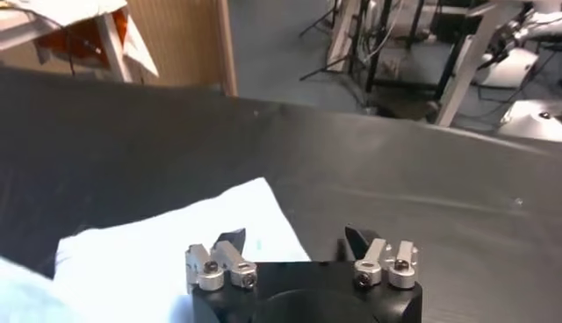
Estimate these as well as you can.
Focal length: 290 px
**Question:** Point column 96, row 144 and point column 341, row 71: which one is nearer to the camera? Answer in a sentence.
**Answer:** From the camera's viewpoint, the closer of point column 96, row 144 and point column 341, row 71 is point column 96, row 144.

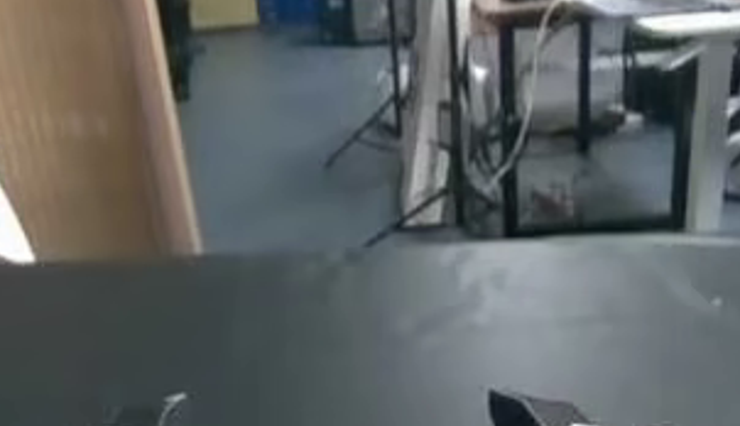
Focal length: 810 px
**Question:** Point column 47, row 40 and point column 309, row 260: which one is nearer to the camera? Answer in a sentence.
**Answer:** From the camera's viewpoint, the closer of point column 47, row 40 and point column 309, row 260 is point column 309, row 260.

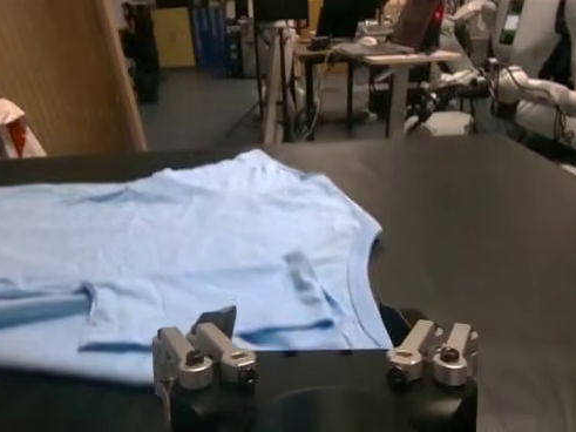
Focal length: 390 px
**Question:** Point column 85, row 375 and point column 63, row 82: which one is nearer to the camera? Answer in a sentence.
**Answer:** From the camera's viewpoint, the closer of point column 85, row 375 and point column 63, row 82 is point column 85, row 375.

